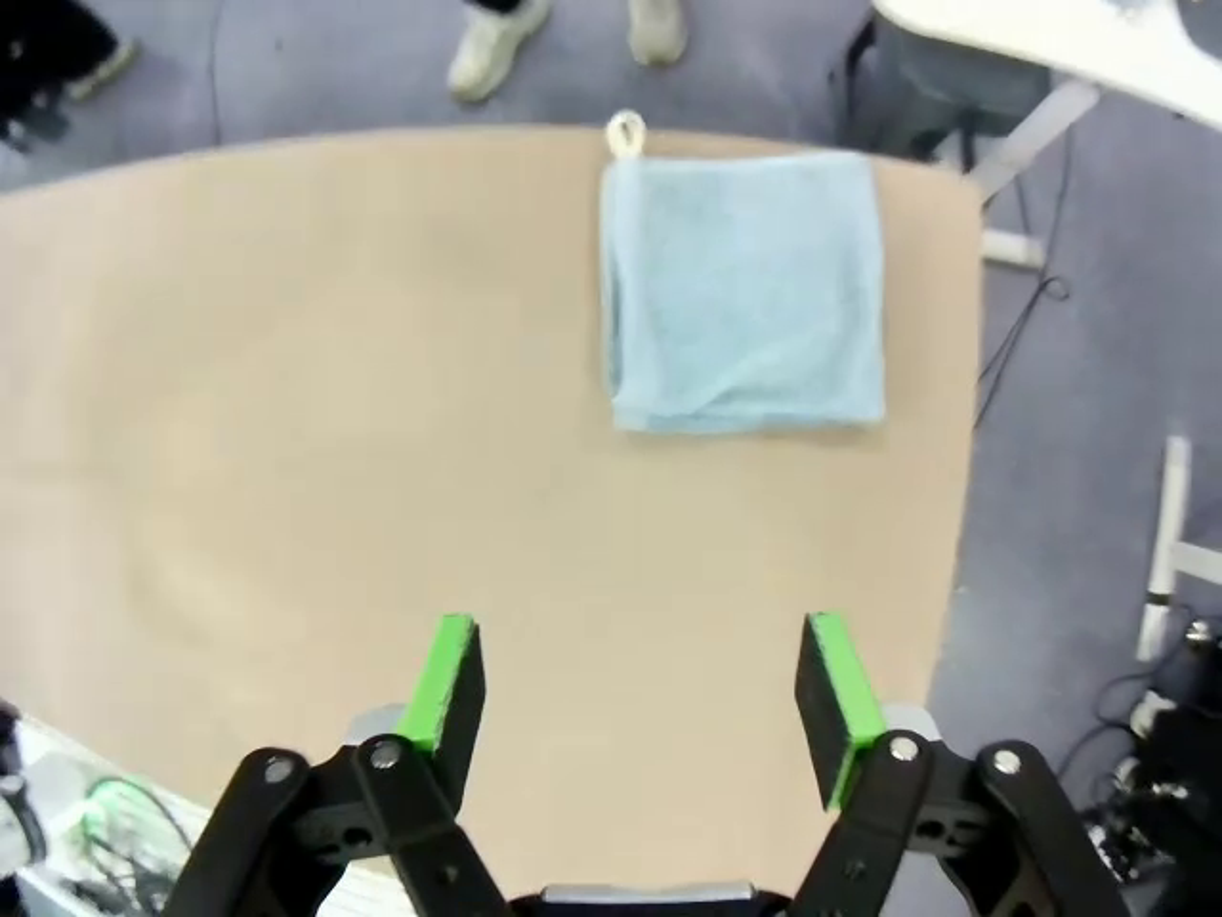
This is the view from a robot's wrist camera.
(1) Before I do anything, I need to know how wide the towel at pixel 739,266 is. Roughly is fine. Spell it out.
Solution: Seventeen centimetres.
